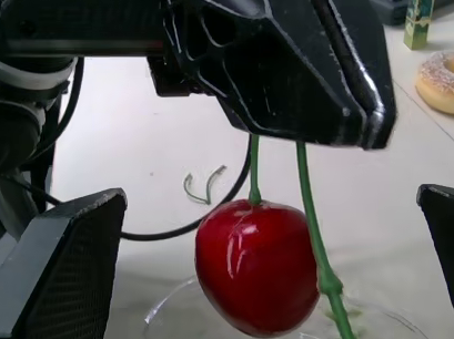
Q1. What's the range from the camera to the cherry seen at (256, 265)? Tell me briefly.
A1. About 0.089 meters from the camera.

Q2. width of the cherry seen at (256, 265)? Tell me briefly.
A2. My estimate is 0.026 meters.

